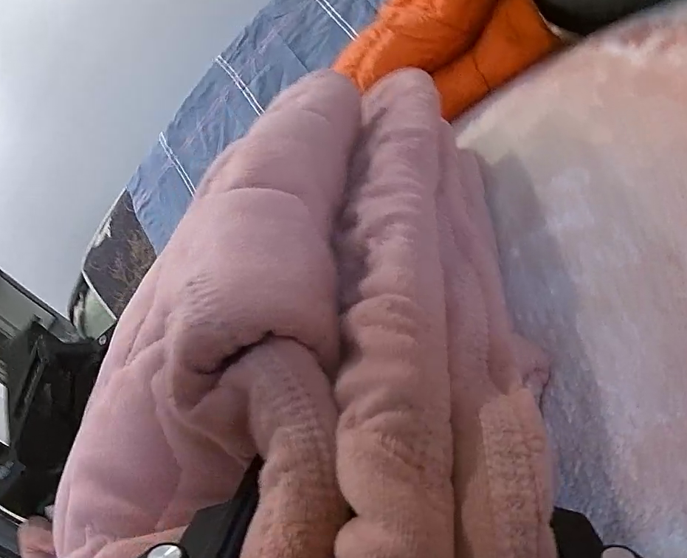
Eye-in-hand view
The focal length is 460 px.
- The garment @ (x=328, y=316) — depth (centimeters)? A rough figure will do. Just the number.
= 9
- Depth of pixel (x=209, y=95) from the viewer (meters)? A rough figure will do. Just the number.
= 1.20
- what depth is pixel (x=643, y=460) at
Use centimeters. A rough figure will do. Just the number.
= 9
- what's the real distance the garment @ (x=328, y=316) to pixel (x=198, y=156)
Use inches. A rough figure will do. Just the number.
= 50
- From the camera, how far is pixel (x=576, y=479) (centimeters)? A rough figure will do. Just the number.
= 10
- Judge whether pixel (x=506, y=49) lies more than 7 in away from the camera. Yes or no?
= yes
